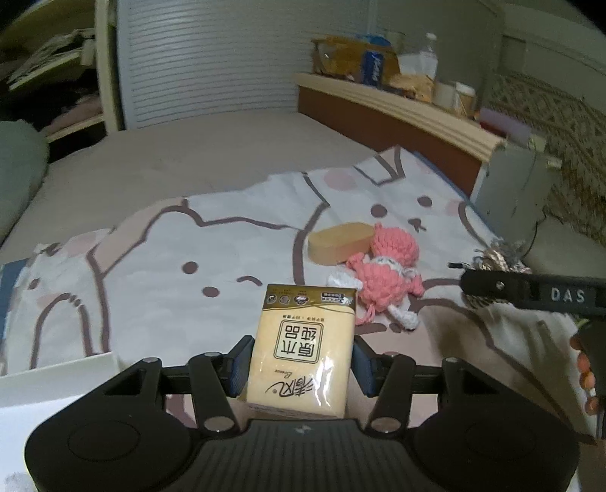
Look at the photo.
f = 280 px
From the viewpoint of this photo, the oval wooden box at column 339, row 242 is 13 inches away.
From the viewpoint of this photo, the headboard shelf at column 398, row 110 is 18 inches away.
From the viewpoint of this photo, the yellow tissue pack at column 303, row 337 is 5 inches away.
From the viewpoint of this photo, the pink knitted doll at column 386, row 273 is 10 inches away.
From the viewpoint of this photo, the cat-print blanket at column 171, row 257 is 13 inches away.
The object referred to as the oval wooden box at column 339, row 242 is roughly 3 inches long.
